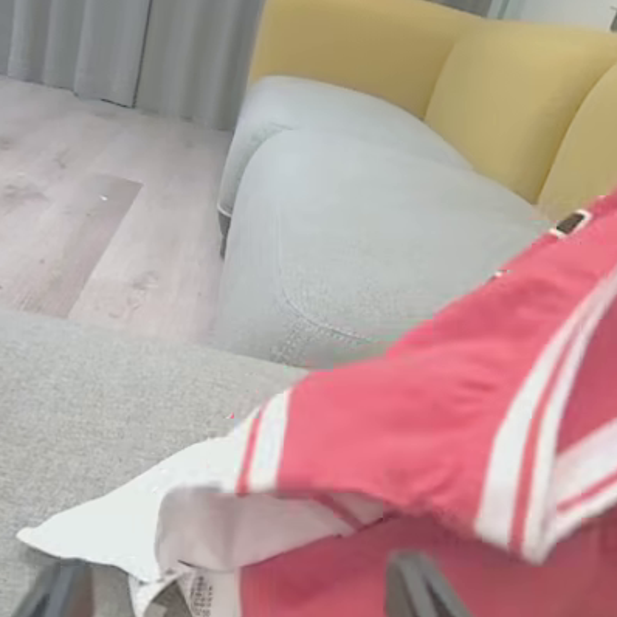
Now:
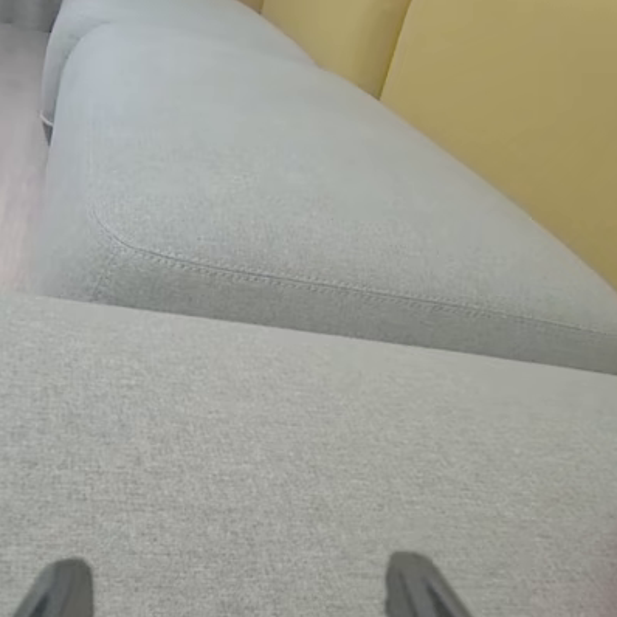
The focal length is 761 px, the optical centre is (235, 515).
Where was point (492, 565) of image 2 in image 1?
out of view
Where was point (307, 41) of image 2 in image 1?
[468, 148]
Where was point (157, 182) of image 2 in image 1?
[339, 271]
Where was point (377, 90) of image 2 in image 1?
[533, 197]
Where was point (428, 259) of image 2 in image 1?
hidden
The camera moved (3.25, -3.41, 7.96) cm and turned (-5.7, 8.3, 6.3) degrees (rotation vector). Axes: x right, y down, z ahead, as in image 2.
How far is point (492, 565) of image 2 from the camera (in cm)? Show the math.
In image 1: out of view, so can't triangulate
Depth ≈ 27.0 cm
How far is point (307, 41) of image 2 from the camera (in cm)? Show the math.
In image 1: (468, 148)
Lens distortion: too large to triangulate
Depth ≈ 192.2 cm
